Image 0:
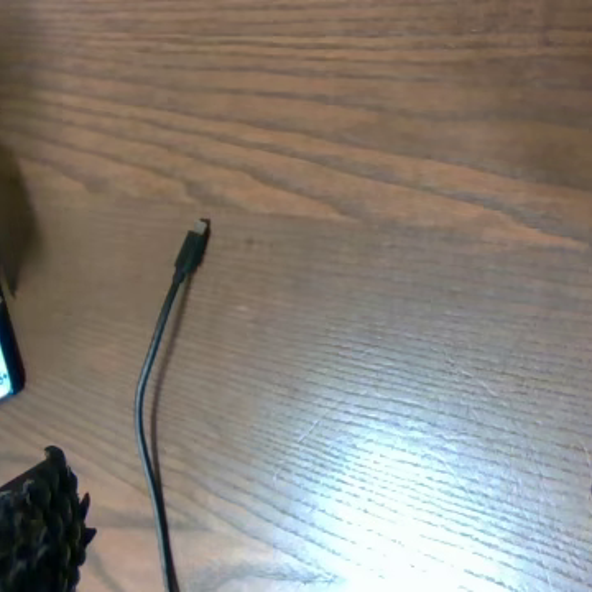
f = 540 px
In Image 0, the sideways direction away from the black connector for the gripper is right.
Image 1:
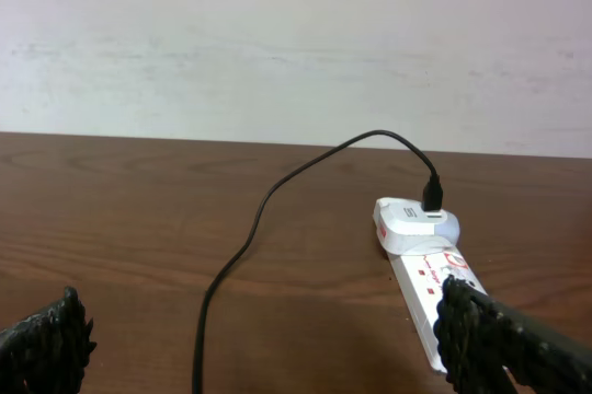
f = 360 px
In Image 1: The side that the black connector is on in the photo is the right.
